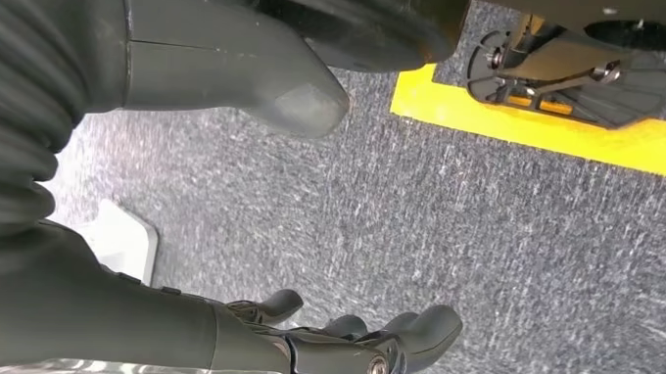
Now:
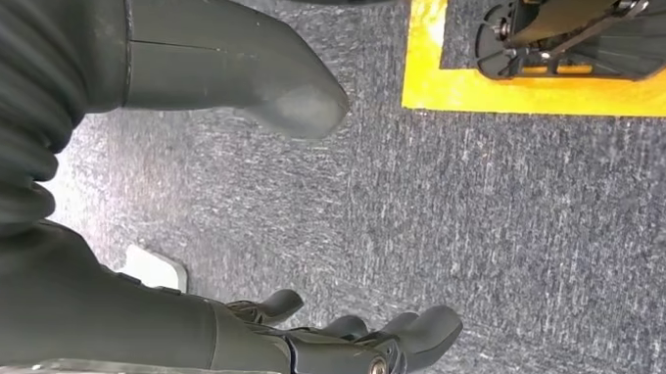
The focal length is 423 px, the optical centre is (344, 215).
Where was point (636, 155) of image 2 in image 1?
[597, 198]
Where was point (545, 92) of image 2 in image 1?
[525, 124]
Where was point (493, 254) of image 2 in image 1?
[453, 267]
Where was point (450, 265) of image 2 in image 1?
[412, 272]
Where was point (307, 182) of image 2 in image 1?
[288, 168]
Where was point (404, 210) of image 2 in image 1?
[378, 212]
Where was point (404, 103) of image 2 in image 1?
[393, 108]
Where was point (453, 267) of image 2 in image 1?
[415, 274]
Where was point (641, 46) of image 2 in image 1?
[619, 98]
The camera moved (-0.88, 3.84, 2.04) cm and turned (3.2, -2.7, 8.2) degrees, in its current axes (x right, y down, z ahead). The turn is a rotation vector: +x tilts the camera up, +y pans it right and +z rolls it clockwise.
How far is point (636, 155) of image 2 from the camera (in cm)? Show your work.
Match in image 1: (597, 198)
Lens distortion: small
With the camera's turn undone = (597, 198) rotated by (-3.2, 2.7, -8.2) degrees = (620, 183)
Disparity in y = 183 - 155 = 28 px
Pixels from centre = 183 - 215 = -32 px
Depth = (focal length * move down - pixels from centre * move ahead) / disparity = (423 * 3.84 - (-32) * 2.04) / 28 = (1624.32 - (-65.28)) / 28 = 1689.6 / 28 = 60.3 cm
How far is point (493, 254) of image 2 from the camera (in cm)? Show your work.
Match in image 1: (453, 267)
Lens distortion: small
With the camera's turn undone = (453, 267) rotated by (-3.2, 2.7, -8.2) degrees = (484, 274)
Disparity in y = 274 - 254 = 20 px
Pixels from centre = 274 - 215 = 59 px
Depth = (focal length * move down - pixels from centre * move ahead) / disparity = (423 * 3.84 - 59 * 2.04) / 20 = (1624.32 - 120.36) / 20 = 1503.96 / 20 = 75.2 cm
